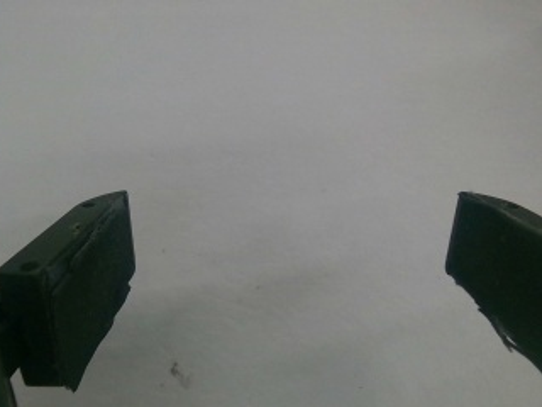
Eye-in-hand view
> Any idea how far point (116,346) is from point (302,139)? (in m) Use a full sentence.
The estimated distance from point (302,139) to point (116,346) is 0.120 m.
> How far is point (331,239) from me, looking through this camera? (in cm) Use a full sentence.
The distance from the camera to point (331,239) is 15.0 cm.
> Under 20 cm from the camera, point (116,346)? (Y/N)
Y.
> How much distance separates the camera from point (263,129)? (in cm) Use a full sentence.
Measured from the camera, point (263,129) is 17.9 cm away.
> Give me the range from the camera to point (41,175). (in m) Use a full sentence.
Looking through the camera, point (41,175) is about 0.142 m away.
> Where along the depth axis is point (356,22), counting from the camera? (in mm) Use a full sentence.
The camera is separated from point (356,22) by 256 mm.
